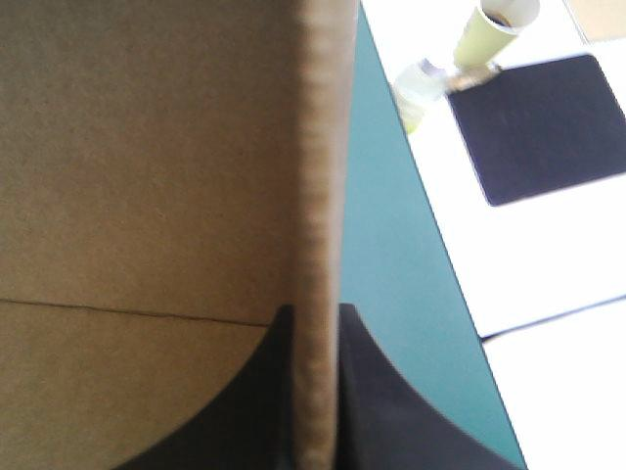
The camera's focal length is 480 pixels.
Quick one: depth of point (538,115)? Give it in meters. 0.473
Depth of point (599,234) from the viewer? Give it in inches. 17.3
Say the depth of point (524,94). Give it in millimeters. 478
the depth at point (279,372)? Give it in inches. 3.4
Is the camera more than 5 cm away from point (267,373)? Yes.
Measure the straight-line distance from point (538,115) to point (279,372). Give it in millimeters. 464
